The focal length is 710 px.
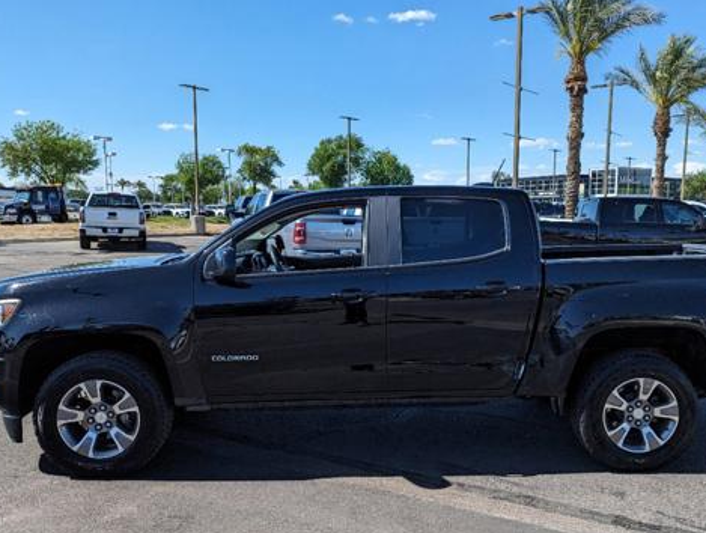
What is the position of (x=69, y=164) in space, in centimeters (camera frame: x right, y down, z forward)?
(-2695, -962, 6984)

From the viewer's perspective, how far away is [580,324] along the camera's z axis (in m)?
4.47

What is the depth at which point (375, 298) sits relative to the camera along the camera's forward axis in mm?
4466

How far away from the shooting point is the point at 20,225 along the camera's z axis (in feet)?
137

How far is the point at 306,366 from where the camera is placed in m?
4.50

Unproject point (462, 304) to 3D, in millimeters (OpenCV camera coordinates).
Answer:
(699, 245, 4479)

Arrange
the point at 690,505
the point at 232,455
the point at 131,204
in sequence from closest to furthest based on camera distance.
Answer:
the point at 690,505, the point at 232,455, the point at 131,204

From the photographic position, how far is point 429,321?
4.48 meters

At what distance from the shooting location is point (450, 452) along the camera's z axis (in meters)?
4.94

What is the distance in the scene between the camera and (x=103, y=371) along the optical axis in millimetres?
4488

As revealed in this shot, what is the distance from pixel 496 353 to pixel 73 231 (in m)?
33.6

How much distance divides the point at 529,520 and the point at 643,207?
41.4 ft

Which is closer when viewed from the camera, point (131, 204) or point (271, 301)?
point (271, 301)

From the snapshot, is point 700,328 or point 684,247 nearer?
point 700,328

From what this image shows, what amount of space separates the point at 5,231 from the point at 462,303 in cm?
3448

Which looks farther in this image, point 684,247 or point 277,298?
point 684,247

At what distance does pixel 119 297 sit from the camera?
14.7ft

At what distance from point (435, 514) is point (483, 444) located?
1.24m

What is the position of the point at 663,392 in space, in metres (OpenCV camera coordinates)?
(2.03, 0.82, 4.52)

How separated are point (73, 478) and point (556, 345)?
127 inches

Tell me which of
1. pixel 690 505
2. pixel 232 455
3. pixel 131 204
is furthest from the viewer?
pixel 131 204

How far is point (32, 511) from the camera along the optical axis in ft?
13.5

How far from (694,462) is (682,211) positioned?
39.2 feet
